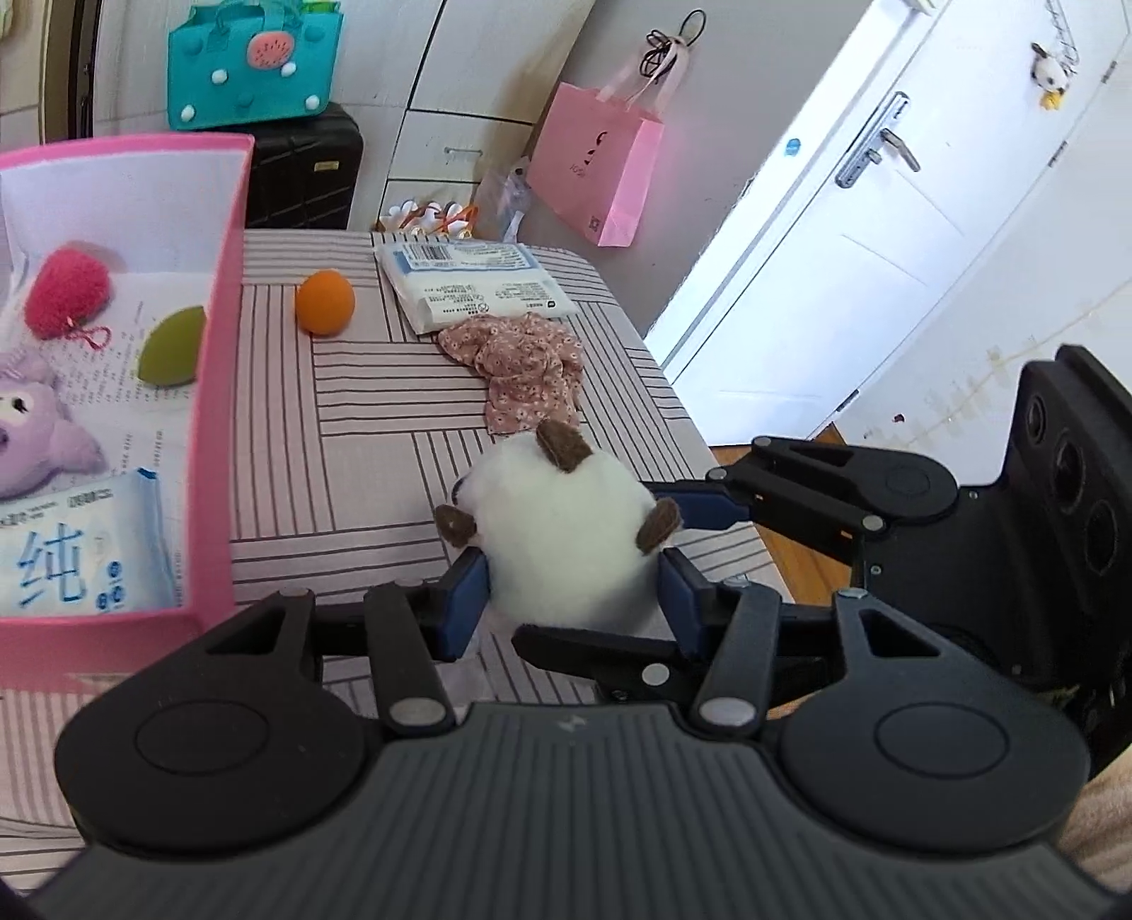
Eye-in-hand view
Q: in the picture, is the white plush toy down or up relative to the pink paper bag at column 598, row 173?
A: Down
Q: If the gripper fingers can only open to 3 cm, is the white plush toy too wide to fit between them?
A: Yes
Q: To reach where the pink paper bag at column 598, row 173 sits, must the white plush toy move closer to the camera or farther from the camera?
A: Farther
